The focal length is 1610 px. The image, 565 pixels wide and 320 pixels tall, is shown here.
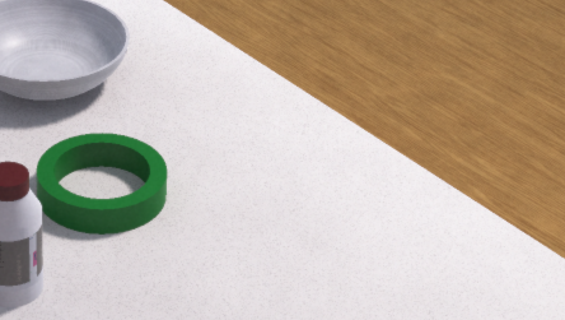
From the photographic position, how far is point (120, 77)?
4.656 ft

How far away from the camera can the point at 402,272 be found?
4.019ft

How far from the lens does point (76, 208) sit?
4.013 feet

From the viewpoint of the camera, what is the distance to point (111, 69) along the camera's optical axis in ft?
4.465

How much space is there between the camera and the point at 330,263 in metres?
1.227

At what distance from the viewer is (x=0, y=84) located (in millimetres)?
1340

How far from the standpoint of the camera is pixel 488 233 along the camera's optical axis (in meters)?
1.272

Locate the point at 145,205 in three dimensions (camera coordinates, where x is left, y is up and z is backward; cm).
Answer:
(10.5, -3.5, -123.9)

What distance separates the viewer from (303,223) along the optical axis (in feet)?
4.151

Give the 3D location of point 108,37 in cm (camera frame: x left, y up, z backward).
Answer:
(15.4, 10.9, -142.6)

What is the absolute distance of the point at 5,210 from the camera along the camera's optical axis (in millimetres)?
1115
